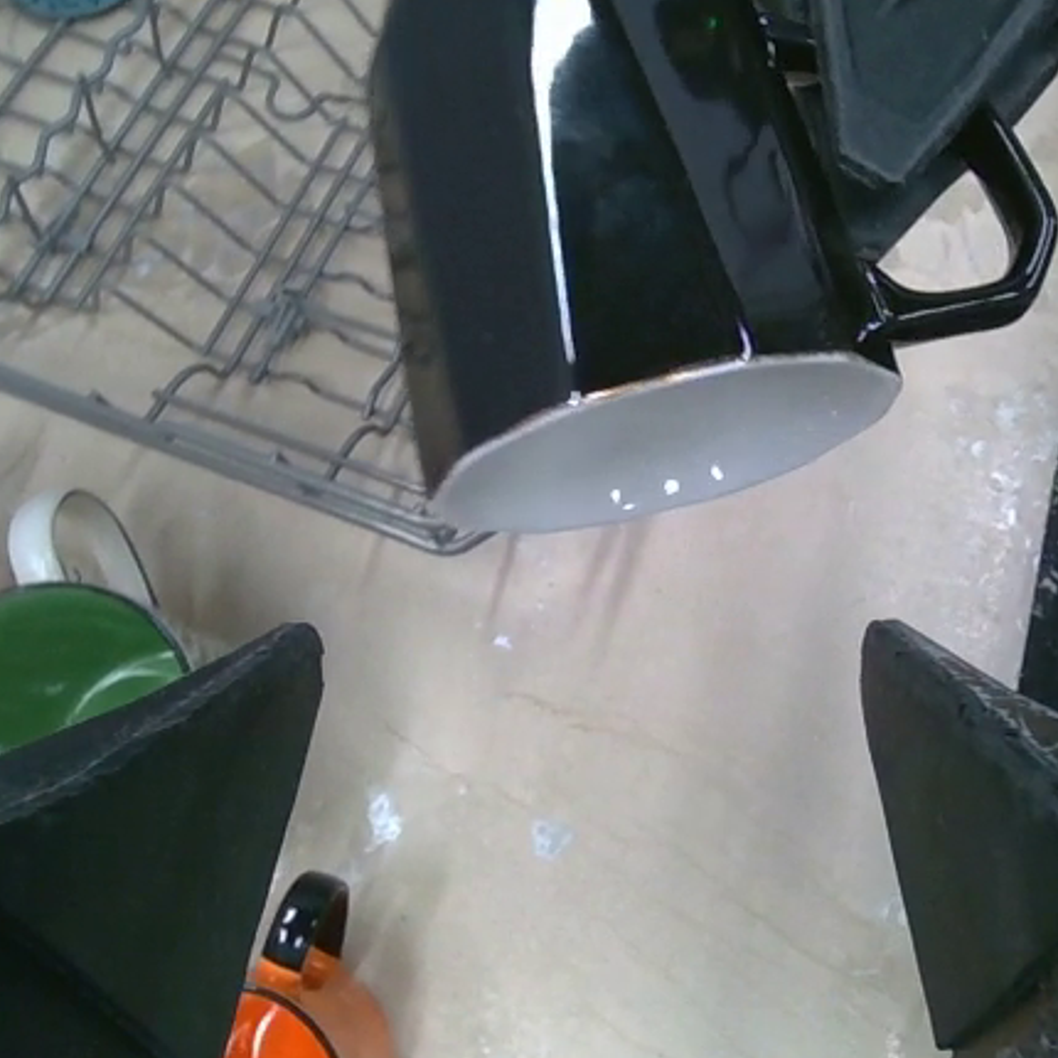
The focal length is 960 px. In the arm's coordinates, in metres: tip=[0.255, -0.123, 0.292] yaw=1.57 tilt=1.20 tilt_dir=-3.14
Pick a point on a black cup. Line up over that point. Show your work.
Black cup: pixel (584, 210)
Spot straight below the gripper: (617, 781)
Offset right in the image ~ 0.000 m
Offset up in the image ~ 0.054 m
Image right, in the arm's axes = (cos(yaw), sin(yaw)) = (cos(1.57), sin(1.57)) = (0.001, 1.000)
Image up, in the arm's axes = (-sin(yaw), cos(yaw)) = (-1.000, 0.001)
Move = offset right * image right + offset up * image up = 0.000 * (0.001, 1.000) + 0.054 * (-1.000, 0.001) = (-0.054, 0.000) m
Target = tip + move = (0.255, -0.123) + (-0.054, 0.000) = (0.201, -0.123) m
Distance to move = sqrt((-0.054)**2 + 0.000**2) = 0.054 m
Lined up to begin with (within 0.02 m)? 0.054 >= 0.02, so no
